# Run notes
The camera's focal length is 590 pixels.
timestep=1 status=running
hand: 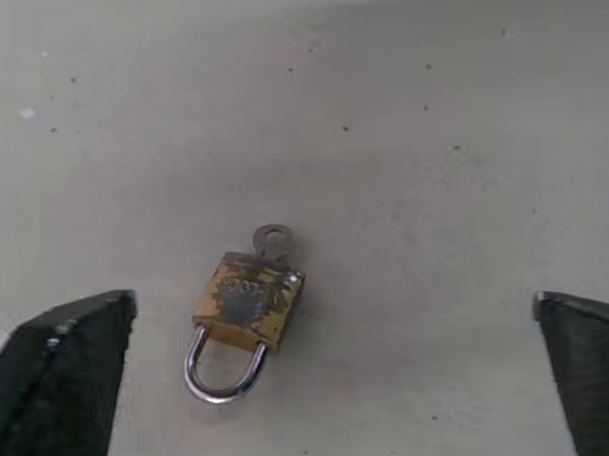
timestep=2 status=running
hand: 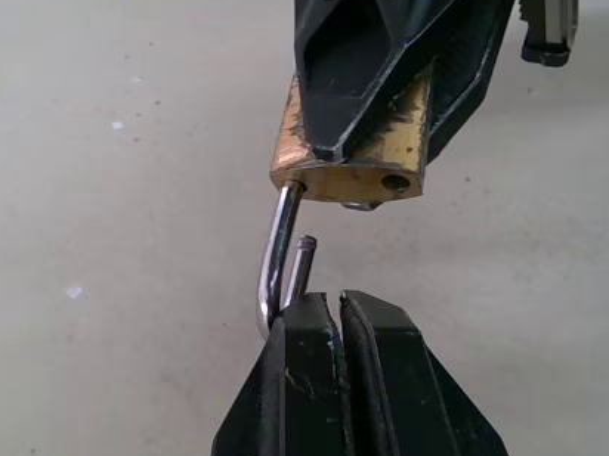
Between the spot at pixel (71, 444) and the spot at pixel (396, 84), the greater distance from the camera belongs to the spot at pixel (71, 444).
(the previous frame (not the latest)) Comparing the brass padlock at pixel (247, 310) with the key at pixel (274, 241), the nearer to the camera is the brass padlock.
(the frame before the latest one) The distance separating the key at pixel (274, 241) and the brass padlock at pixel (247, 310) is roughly 0.03 meters.
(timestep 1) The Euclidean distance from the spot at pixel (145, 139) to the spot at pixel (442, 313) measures 0.11 meters.
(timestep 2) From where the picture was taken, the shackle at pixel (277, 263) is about 0.11 meters away.
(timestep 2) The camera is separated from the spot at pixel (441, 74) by 0.11 meters.
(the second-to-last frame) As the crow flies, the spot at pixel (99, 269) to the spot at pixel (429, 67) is 0.14 meters.
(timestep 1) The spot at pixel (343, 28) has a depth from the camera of 0.23 meters.
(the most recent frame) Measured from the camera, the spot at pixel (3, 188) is 0.22 meters away.
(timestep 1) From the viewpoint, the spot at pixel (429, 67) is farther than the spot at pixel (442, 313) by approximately 0.06 meters.
